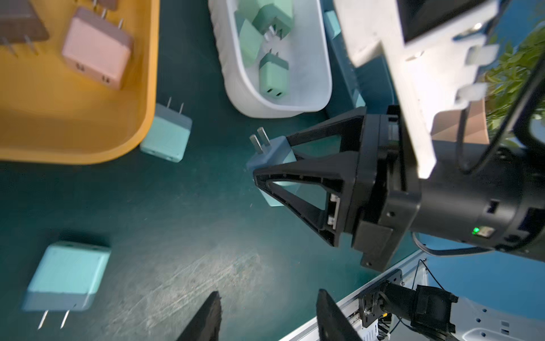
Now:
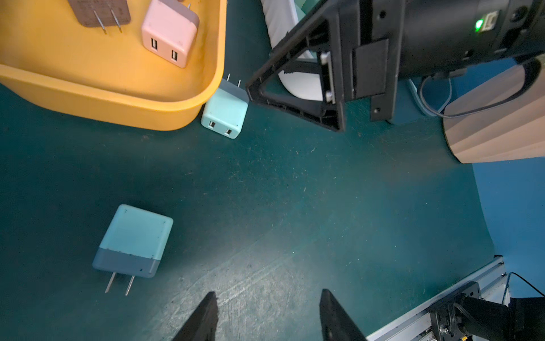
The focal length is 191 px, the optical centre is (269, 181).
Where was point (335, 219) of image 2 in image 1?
[280, 229]
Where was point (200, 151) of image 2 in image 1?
[140, 177]
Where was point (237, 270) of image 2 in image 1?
[180, 286]
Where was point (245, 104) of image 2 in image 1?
[188, 131]
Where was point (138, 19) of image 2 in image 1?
[59, 35]
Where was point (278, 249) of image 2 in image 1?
[222, 262]
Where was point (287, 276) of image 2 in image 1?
[231, 285]
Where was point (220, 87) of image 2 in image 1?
[158, 119]
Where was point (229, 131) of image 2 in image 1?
[171, 158]
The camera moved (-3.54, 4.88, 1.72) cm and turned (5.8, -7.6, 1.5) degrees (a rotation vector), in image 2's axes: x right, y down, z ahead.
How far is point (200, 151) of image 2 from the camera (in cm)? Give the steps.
Match in image 1: (140, 177)
Lens distortion: small
Without the rotation = (140, 177) rotated by (-5.8, 7.6, -1.5) degrees = (174, 199)
Disparity in y = 199 - 151 = 48 px
Pixels from centre = 199 - 181 = 18 px
Depth = (focal length * move down - pixels from centre * move ahead) / disparity = (191 * 4.88 - 18 * 1.72) / 48 = (932.08 - 30.96) / 48 = 901.12 / 48 = 18.8 cm
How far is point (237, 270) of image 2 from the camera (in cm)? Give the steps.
Match in image 1: (180, 286)
Lens distortion: small, but non-square pixels can throw off triangulation
Estimated depth: about 19.7 cm
